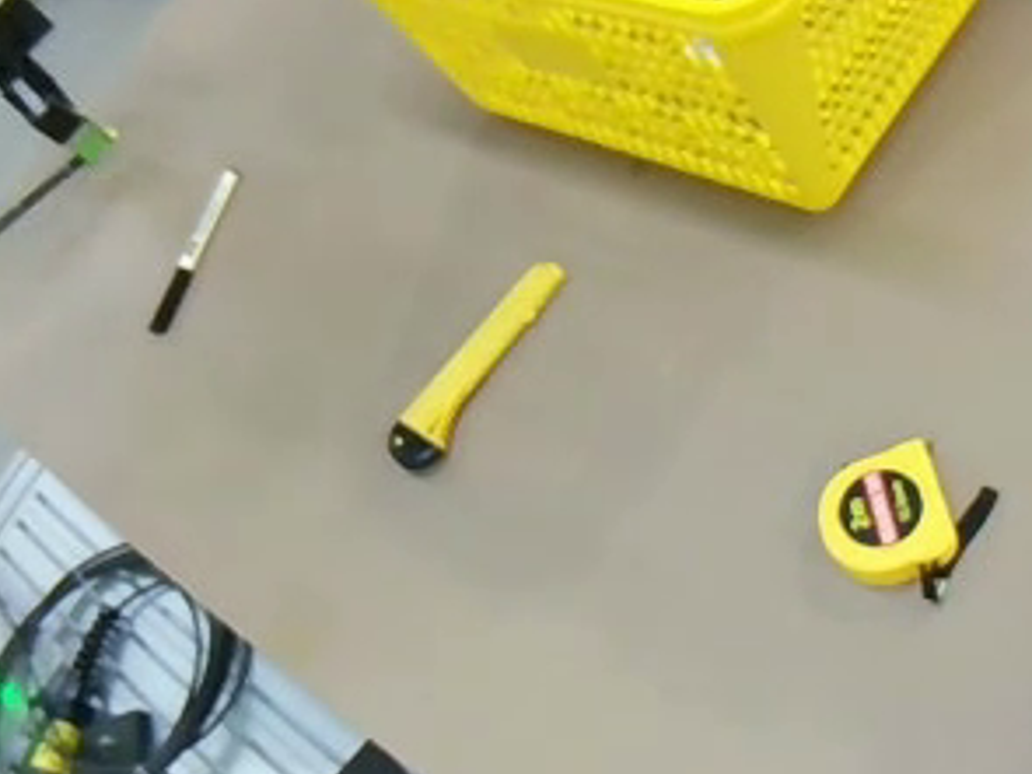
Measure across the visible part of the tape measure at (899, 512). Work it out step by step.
Physical size ≈ 6.4 cm
Edges: (861, 580), (932, 456)
Size in pixels = sqrt((932 - 861)^2 + (580 - 456)^2) = 143 px
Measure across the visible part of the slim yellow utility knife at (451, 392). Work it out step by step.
Physical size ≈ 14.0 cm
Edges: (404, 463), (539, 263)
Size in pixels = sqrt((539 - 404)^2 + (463 - 263)^2) = 241 px
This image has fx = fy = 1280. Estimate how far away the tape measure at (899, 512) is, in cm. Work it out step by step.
Depth = focal length * physical size / size in pixels = 1280 * 6.4 / 143 = 57.3 cm
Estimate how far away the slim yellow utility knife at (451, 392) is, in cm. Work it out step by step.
Depth = focal length * physical size / size in pixels = 1280 * 14.0 / 241 = 74.4 cm
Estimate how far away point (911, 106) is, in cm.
69.8
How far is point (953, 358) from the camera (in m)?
0.627
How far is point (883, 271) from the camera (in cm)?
66.9
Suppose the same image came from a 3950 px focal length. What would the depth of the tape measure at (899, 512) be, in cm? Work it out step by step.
Depth = focal length * physical size / size in pixels = 3950 * 6.4 / 143 = 176.8 cm
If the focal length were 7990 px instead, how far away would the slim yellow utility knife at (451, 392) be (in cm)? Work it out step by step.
Depth = focal length * physical size / size in pixels = 7990 * 14.0 / 241 = 464.1 cm
